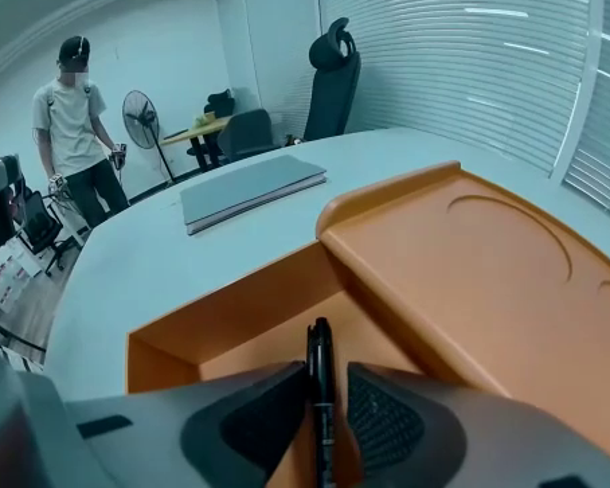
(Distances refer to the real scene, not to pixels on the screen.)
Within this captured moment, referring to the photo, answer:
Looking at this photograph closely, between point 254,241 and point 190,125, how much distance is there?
10.091 ft

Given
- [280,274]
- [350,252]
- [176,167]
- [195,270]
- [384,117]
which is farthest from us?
[176,167]

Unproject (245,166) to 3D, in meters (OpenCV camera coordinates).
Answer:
(-0.137, -0.178, 0.448)

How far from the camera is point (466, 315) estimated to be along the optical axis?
0.201ft

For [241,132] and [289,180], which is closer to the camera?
[289,180]

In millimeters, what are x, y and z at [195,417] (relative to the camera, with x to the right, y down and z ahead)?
(-36, 53, 47)

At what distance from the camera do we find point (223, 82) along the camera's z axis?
2.25 metres

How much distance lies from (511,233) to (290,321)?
0.509 feet

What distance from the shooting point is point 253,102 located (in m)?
1.86

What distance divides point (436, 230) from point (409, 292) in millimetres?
46

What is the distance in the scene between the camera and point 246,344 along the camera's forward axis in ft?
0.42

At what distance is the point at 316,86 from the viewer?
83.6 centimetres

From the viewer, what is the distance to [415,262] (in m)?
0.08

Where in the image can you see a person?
[73, 128]

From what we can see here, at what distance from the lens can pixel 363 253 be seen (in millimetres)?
91

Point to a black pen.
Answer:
[321,430]

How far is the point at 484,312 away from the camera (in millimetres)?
60

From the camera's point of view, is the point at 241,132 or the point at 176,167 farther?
the point at 176,167

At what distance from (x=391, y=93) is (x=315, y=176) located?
27.11 inches
